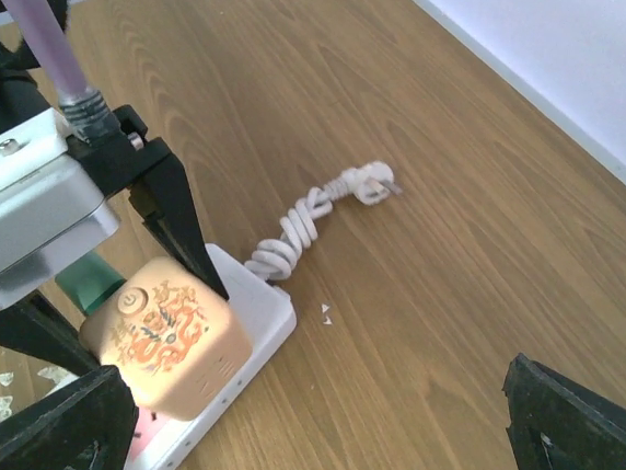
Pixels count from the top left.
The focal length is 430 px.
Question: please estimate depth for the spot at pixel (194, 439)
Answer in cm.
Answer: 23.4 centimeters

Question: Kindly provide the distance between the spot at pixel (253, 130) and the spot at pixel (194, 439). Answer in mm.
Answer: 250 millimeters

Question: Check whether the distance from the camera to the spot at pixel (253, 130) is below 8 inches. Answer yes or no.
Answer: no

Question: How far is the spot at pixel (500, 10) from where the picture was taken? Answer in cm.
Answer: 40.2 centimeters

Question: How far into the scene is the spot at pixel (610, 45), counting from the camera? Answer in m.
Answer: 0.325 meters

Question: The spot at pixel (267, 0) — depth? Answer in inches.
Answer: 18.9 inches

